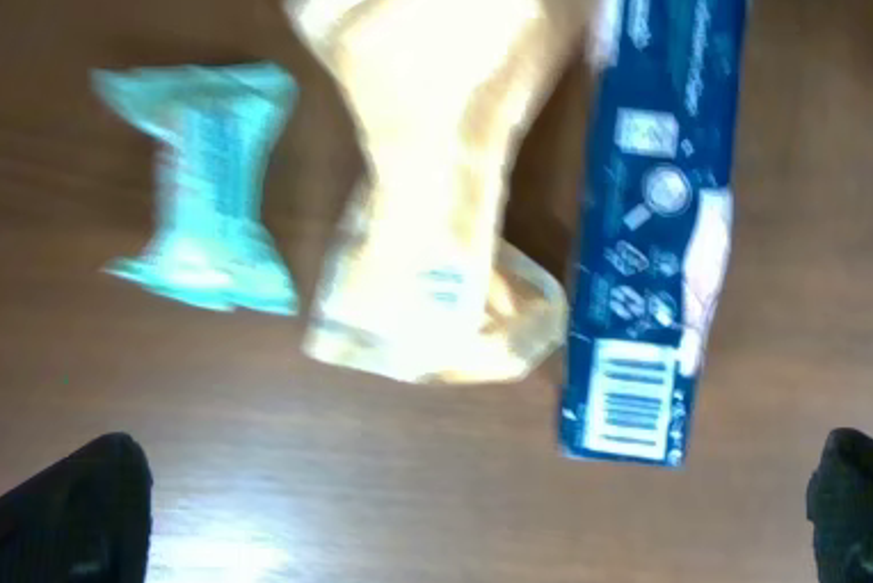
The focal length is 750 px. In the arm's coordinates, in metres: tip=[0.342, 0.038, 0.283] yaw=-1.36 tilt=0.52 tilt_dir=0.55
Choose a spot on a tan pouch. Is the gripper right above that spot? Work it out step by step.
Tan pouch: at (444, 35)
Spot straight below the gripper: (604, 313)
Error right in the picture ≈ -0.074 m
Error up in the picture ≈ 0.121 m
Picture right, in the arm's axes = (cos(yaw), sin(yaw)) = (cos(-1.36), sin(-1.36)) = (0.209, -0.978)
Picture up, in the arm's axes = (-sin(yaw), cos(yaw)) = (0.978, 0.209)
Move = error right × picture right + error up × picture up = -0.074 × (0.209, -0.978) + 0.121 × (0.978, 0.209) = (0.103, 0.098) m
New position = tip + move = (0.342, 0.038) + (0.103, 0.098) = (0.445, 0.136) m
Distance to move = √(0.103² + 0.098²) = 0.142 m
Lined up (within 0.02 m)? 0.142 ≥ 0.02, so no
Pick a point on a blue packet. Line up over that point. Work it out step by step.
Blue packet: at (211, 110)
Spot straight below the gripper: (604, 313)
Error right in the picture ≈ -0.183 m
Error up in the picture ≈ 0.087 m
Picture right, in the arm's axes = (cos(yaw), sin(yaw)) = (cos(-1.36), sin(-1.36)) = (0.209, -0.978)
Picture up, in the arm's axes = (-sin(yaw), cos(yaw)) = (0.978, 0.209)
Move = error right × picture right + error up × picture up = -0.183 × (0.209, -0.978) + 0.087 × (0.978, 0.209) = (0.047, 0.197) m
New position = tip + move = (0.342, 0.038) + (0.047, 0.197) = (0.389, 0.235) m
Distance to move = √(0.047² + 0.197²) = 0.203 m
Lined up to begin with (within 0.02 m)? 0.203 ≥ 0.02, so no
